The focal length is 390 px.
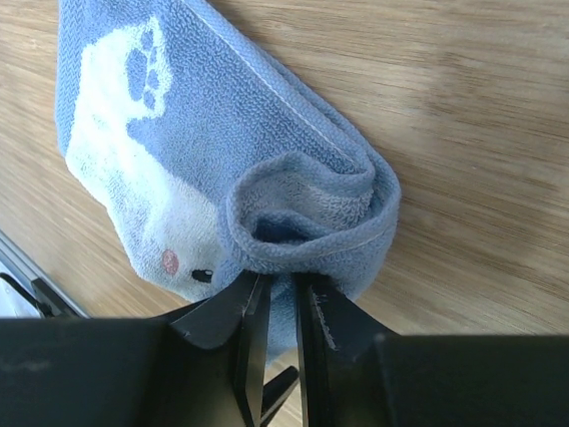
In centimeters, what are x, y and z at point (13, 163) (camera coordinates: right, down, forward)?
(-26.2, -4.8, 37.9)

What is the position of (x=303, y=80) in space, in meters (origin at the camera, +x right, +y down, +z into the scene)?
(0.006, -0.044, 0.131)

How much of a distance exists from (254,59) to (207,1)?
0.04 metres

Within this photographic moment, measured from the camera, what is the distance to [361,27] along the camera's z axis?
0.366 ft

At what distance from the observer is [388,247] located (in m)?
0.12

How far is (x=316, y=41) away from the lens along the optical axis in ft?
0.40

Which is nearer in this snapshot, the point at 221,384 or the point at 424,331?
the point at 221,384

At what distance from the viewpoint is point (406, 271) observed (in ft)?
0.43

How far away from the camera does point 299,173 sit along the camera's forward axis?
0.12 meters

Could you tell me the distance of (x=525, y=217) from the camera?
0.10 meters

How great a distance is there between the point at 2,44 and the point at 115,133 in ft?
0.59

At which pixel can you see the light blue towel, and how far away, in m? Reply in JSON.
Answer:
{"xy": [267, 148], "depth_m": 0.133}

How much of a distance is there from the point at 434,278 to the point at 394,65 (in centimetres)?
6.6

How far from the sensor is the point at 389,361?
0.107 ft

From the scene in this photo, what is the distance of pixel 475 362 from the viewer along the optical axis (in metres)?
0.03

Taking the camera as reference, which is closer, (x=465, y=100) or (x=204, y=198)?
(x=465, y=100)

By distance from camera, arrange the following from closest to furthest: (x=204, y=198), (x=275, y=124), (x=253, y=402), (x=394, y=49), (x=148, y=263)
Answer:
(x=253, y=402) < (x=394, y=49) < (x=275, y=124) < (x=204, y=198) < (x=148, y=263)

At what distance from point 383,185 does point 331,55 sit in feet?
0.14
